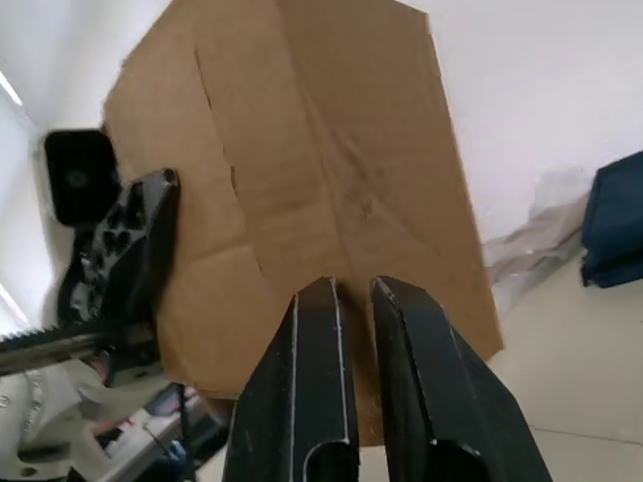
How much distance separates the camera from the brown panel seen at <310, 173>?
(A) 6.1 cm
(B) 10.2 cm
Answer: B
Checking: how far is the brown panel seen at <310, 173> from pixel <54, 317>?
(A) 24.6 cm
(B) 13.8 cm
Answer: B
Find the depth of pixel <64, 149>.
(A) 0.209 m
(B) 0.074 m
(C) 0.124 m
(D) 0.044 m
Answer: A
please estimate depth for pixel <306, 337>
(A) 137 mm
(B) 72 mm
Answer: B
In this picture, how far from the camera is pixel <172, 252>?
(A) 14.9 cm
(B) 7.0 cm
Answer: A
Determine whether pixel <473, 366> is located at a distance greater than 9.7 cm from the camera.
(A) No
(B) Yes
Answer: A
